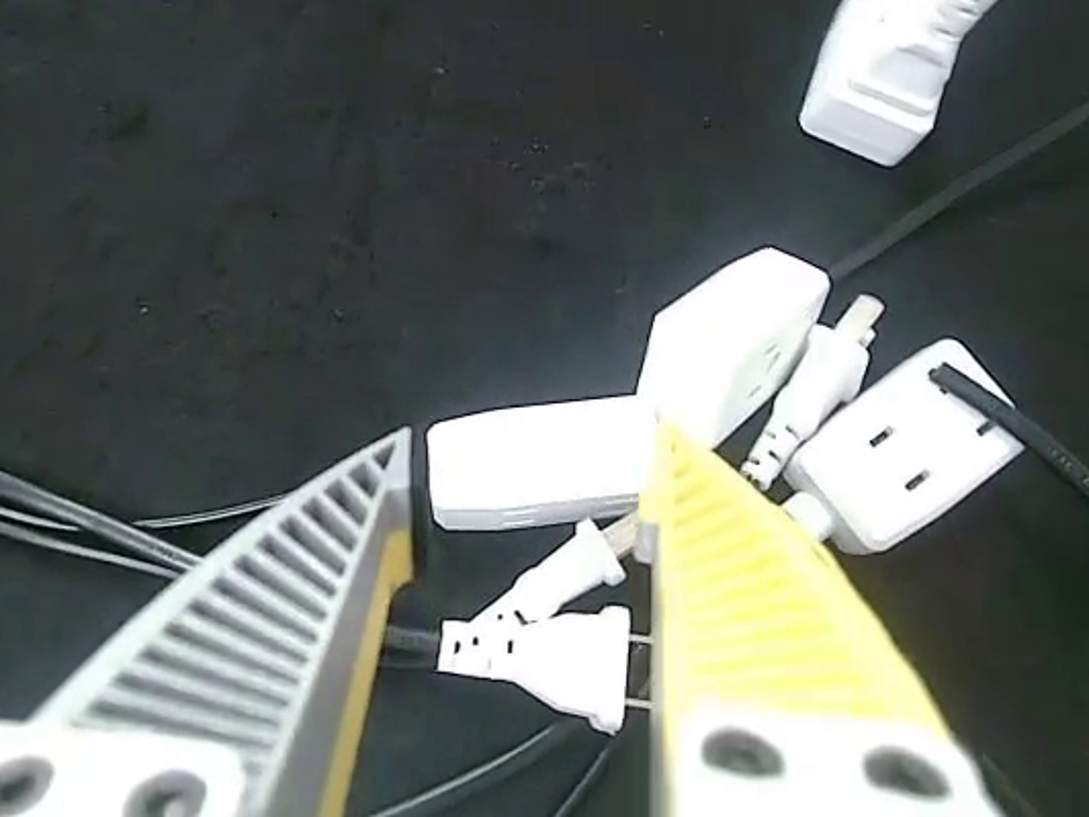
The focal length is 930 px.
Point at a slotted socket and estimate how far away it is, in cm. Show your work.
Pixel: (899, 449)
Opposite edges: (830, 510), (993, 383)
Apparent size = sqrt((993 - 830)^2 + (510 - 383)^2) = 207 px
Actual size: about 4.8 cm
Depth = focal length * actual size / apparent size = 930 * 4.8 / 207 = 21.6 cm
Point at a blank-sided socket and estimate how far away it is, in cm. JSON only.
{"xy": [523, 457], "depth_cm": 19.2}
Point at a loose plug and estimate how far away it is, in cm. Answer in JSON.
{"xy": [543, 643], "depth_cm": 19.0}
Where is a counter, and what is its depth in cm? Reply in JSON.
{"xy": [144, 142], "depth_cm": 23.9}
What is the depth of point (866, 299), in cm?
22.6
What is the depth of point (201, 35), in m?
0.25
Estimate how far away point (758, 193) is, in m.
0.25
